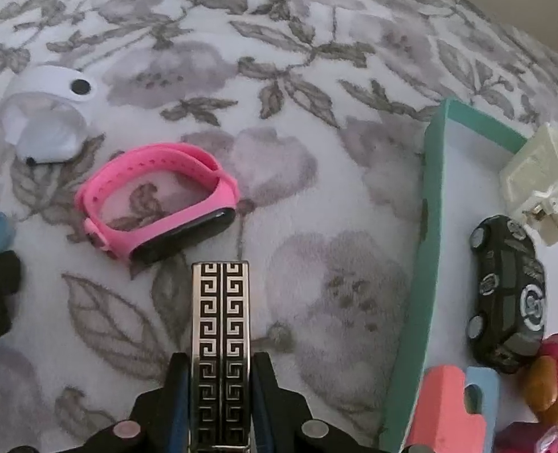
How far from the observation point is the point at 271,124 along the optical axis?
176 mm

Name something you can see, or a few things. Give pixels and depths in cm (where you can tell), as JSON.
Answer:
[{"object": "black-and-gold patterned bar", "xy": [219, 372], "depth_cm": 10.7}, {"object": "white strap gadget", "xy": [50, 122], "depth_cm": 14.3}, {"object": "black toy car", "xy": [505, 298], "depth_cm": 12.2}, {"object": "pink wristband", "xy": [158, 207], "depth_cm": 14.9}, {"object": "cream clip", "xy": [542, 173]}, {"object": "teal tray", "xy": [431, 190], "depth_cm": 14.8}]

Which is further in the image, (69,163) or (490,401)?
(69,163)

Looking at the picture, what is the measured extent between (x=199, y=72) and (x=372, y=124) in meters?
0.10

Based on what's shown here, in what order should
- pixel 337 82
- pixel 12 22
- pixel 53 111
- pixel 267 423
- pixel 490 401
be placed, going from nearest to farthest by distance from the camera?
pixel 267 423 < pixel 490 401 < pixel 53 111 < pixel 337 82 < pixel 12 22

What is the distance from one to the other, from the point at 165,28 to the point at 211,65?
2.34 inches

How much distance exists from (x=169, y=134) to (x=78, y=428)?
0.14 metres

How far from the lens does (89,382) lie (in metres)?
0.11

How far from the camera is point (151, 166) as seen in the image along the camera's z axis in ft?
0.50

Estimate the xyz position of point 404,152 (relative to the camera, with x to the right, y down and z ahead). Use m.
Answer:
(0.069, -0.041, 0.180)

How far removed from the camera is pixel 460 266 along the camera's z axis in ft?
0.50

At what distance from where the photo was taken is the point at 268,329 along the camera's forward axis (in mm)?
131

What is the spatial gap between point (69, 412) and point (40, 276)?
6.2 centimetres

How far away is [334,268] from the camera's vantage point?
145mm

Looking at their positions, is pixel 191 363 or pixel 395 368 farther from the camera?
pixel 395 368

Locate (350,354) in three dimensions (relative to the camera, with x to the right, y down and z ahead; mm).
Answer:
(30, 49, 130)

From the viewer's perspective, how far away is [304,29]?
22.1 centimetres

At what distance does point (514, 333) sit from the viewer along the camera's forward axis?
0.369ft
